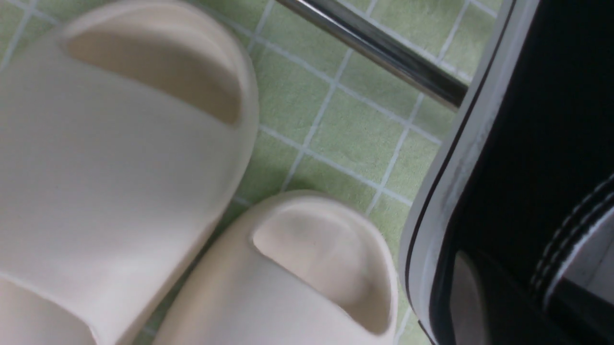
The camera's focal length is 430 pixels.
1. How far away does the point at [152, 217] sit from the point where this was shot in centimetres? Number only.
16.4
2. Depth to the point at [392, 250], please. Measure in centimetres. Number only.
25.0
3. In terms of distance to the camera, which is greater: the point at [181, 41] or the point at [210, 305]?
point at [181, 41]
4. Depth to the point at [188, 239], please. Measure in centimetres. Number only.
18.0
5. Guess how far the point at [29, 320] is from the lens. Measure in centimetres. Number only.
21.6
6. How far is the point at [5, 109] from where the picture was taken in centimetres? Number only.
15.9
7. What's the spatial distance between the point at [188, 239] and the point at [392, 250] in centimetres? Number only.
12.2
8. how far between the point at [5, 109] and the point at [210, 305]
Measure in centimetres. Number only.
10.7
